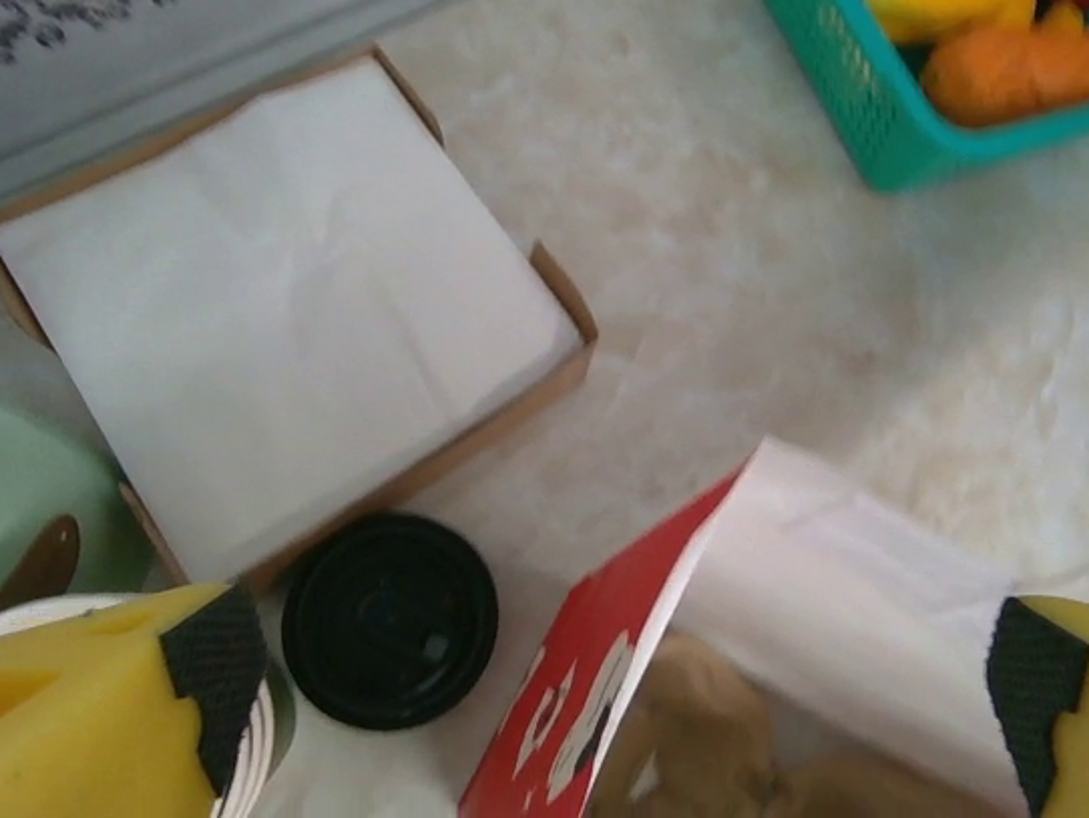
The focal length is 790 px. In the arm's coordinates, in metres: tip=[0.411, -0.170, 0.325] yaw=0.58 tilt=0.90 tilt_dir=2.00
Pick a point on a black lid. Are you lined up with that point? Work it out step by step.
Black lid: pixel (388, 626)
Where the gripper would land if lowered straight down: (501, 688)
Offset right in the picture ≈ -0.053 m
Offset up in the picture ≈ 0.025 m
Picture right, in the arm's axes = (cos(yaw), sin(yaw)) = (cos(0.58), sin(0.58)) = (0.836, 0.548)
Picture up, in the arm's axes = (-sin(yaw), cos(yaw)) = (-0.548, 0.836)
Move = offset right × picture right + offset up × picture up = -0.053 × (0.836, 0.548) + 0.025 × (-0.548, 0.836) = (-0.058, -0.008) m
Target = tip + move = (0.411, -0.170) + (-0.058, -0.008) = (0.353, -0.178) m
Distance to move = √((-0.058)² + (-0.008)²) = 0.059 m
Lined up (within 0.02 m)? 0.059 ≥ 0.02, so no
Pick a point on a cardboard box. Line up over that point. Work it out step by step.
Cardboard box: pixel (573, 370)
Where the gripper would land if lowered straight down: (501, 688)
Offset right in the picture ≈ 0.025 m
Offset up in the picture ≈ 0.146 m
Picture right, in the arm's axes = (cos(yaw), sin(yaw)) = (cos(0.58), sin(0.58)) = (0.836, 0.548)
Picture up, in the arm's axes = (-sin(yaw), cos(yaw)) = (-0.548, 0.836)
Move = offset right × picture right + offset up × picture up = 0.025 × (0.836, 0.548) + 0.146 × (-0.548, 0.836) = (-0.059, 0.136) m
Target = tip + move = (0.411, -0.170) + (-0.059, 0.136) = (0.352, -0.034) m
Distance to move = √((-0.059)² + 0.136²) = 0.148 m
Lined up before moving (within 0.02 m)? 0.148 ≥ 0.02, so no
